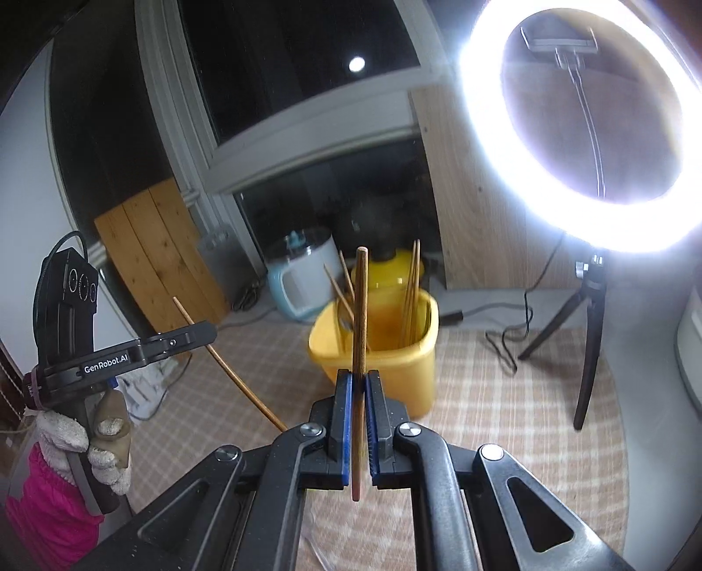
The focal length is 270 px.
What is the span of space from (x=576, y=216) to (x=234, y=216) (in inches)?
33.63

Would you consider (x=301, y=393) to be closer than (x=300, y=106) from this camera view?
Yes

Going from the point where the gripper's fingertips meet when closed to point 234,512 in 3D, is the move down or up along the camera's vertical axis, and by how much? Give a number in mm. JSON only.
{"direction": "down", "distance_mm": 18}

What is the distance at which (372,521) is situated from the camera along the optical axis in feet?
0.772

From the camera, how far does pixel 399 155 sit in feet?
1.736

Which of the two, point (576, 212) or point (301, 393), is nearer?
point (576, 212)

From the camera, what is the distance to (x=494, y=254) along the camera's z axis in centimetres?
47.1

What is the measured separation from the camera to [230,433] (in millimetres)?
393

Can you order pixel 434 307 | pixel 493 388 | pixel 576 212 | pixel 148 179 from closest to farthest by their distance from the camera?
pixel 576 212 → pixel 434 307 → pixel 493 388 → pixel 148 179

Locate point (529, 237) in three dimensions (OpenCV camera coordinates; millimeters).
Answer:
(332, -129, 421)

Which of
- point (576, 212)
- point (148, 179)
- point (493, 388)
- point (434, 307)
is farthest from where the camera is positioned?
point (148, 179)

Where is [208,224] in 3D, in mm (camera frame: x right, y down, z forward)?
(-457, -257, 735)

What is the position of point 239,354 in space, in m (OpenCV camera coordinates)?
(-0.259, 0.111, 0.572)

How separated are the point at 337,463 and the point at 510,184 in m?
0.504

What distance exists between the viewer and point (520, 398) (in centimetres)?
30.0

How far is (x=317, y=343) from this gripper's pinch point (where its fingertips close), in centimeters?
19.1

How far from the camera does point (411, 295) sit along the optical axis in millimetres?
329

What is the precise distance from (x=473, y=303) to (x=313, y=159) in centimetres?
48.0

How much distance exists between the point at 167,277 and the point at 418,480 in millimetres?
742

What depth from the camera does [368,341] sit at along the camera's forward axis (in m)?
0.372

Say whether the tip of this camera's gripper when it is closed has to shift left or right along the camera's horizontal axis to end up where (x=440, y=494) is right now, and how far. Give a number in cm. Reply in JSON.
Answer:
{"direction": "right", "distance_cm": 2.0}

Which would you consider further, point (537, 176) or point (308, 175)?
point (308, 175)

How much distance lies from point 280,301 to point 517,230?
1.644ft

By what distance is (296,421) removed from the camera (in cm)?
38.5

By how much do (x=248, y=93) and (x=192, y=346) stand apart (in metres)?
0.670

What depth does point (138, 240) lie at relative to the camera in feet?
1.657

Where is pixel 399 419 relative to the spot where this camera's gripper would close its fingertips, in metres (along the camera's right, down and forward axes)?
(0.015, 0.003, -0.043)
